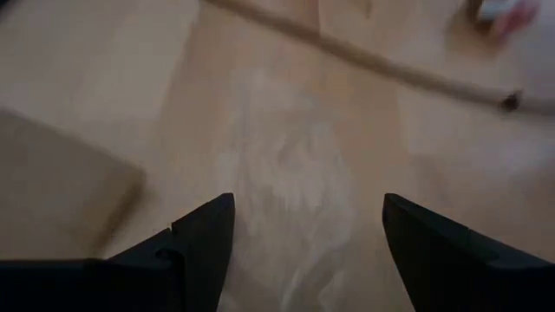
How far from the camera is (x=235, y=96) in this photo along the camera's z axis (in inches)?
6.16

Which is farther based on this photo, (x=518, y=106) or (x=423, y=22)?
(x=423, y=22)

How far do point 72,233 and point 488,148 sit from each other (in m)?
0.201

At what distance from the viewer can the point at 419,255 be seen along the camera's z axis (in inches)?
3.15

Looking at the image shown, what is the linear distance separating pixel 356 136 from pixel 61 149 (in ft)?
0.475

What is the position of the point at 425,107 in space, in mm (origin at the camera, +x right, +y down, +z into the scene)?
(84, -29, 162)

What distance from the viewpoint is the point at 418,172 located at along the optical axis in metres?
0.138

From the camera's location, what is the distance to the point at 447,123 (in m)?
0.157

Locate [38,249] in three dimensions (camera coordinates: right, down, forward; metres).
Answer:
(-0.094, 0.036, 0.108)

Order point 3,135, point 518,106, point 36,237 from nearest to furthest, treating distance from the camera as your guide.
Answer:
point 36,237 < point 3,135 < point 518,106

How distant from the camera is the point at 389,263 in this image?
0.374 ft

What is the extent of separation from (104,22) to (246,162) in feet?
0.475

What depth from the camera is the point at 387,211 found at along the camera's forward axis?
0.326ft

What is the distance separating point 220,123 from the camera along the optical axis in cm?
14.6

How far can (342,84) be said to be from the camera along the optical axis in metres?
0.167

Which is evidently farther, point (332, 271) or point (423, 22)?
point (423, 22)

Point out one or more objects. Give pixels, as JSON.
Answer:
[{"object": "clear wrapper", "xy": [290, 185]}]

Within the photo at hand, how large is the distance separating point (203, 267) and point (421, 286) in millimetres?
61
